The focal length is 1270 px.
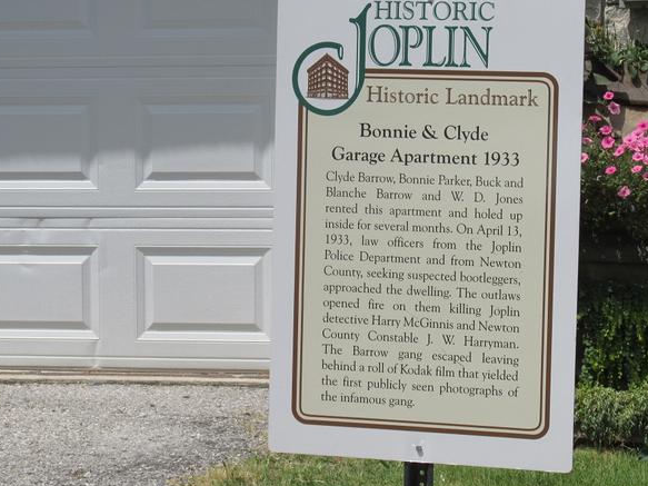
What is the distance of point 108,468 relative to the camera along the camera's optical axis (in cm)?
456

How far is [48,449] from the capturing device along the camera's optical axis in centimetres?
478

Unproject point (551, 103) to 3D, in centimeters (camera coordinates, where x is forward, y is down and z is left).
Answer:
(267, -29, -48)

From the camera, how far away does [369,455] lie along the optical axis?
2.72 meters

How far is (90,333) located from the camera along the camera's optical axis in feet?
19.2

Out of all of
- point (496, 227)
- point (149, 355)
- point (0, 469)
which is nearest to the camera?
point (496, 227)

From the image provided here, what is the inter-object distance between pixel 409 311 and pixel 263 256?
10.1 ft

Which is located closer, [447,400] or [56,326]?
[447,400]

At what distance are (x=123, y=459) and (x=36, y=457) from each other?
1.08 ft

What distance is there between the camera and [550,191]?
2656 mm

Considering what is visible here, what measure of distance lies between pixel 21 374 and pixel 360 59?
3586 mm

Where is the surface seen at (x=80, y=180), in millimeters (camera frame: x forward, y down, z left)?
(5833, -285, 1114)

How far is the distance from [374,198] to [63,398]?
10.2ft

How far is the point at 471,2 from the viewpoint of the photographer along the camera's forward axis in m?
2.69

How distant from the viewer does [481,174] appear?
2.67 metres

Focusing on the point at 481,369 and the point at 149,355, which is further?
the point at 149,355

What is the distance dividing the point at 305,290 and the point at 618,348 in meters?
2.56

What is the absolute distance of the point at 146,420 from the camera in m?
5.17

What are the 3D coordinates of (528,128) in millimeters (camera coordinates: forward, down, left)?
(2672, -242, -432)

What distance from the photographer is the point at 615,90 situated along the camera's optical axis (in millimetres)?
5298

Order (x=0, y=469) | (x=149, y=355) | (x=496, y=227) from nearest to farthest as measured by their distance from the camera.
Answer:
(x=496, y=227) < (x=0, y=469) < (x=149, y=355)

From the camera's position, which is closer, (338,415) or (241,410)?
(338,415)

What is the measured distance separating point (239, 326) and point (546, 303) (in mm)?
3236
